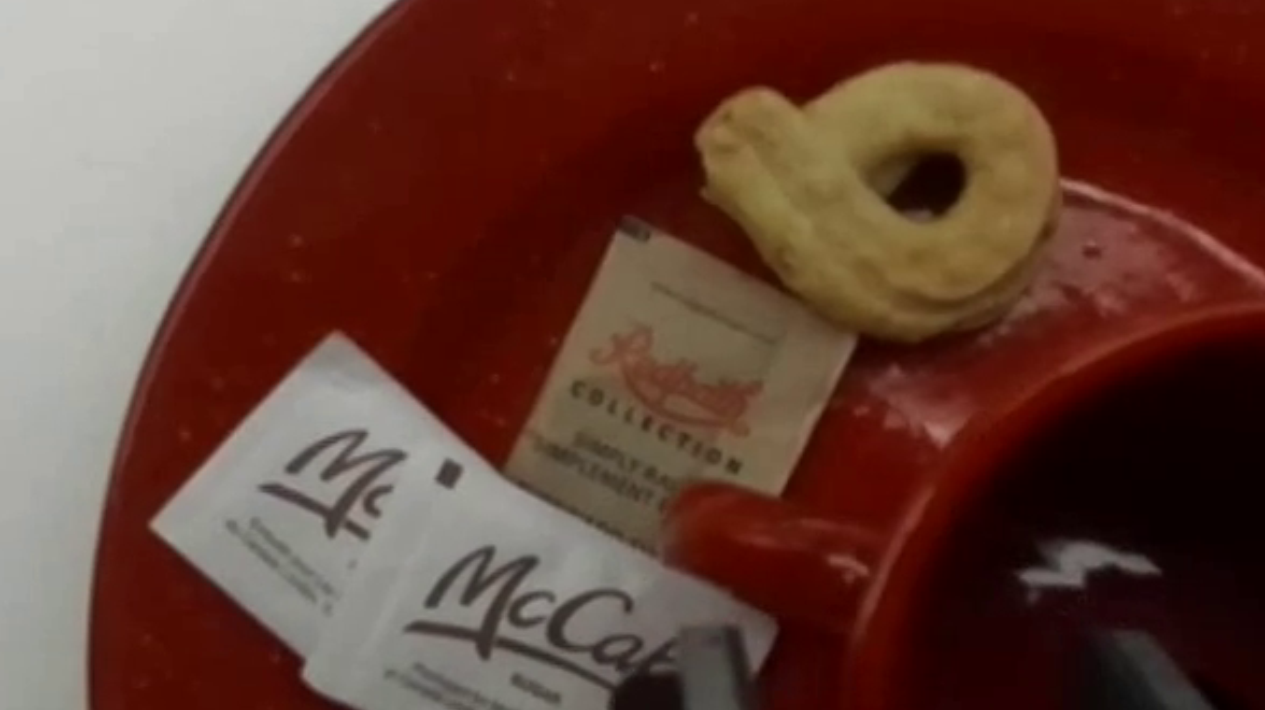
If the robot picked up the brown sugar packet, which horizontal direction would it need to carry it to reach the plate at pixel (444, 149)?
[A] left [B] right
A
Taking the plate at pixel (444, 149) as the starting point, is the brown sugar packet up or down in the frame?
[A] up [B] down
B
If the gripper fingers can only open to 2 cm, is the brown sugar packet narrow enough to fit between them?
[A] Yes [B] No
B
